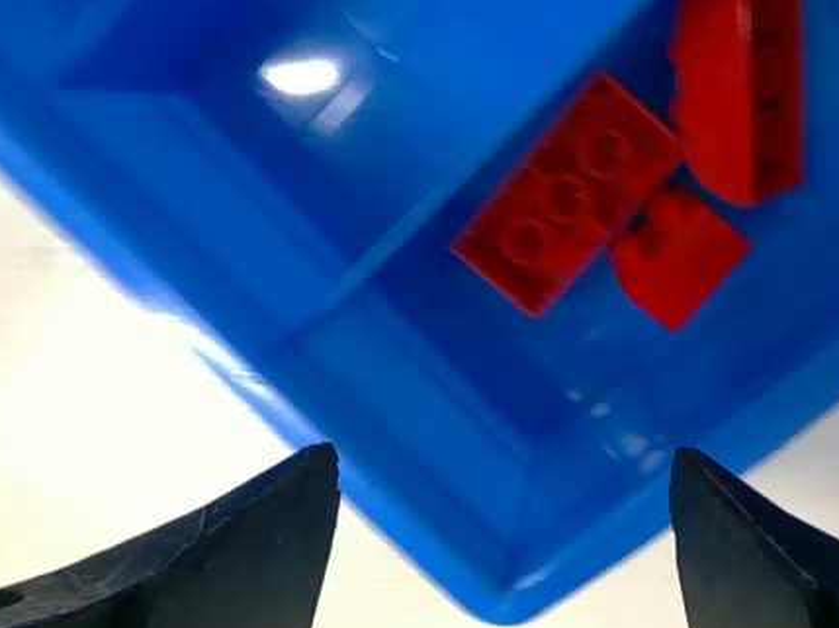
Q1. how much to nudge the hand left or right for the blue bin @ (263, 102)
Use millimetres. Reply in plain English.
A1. The left-right offset of the blue bin @ (263, 102) with respect to the end effector is 77 mm to the left.

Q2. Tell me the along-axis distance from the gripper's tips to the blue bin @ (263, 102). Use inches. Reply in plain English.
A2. In the pointing direction, the distance still to close between the jaws and the blue bin @ (263, 102) is 5.2 in.

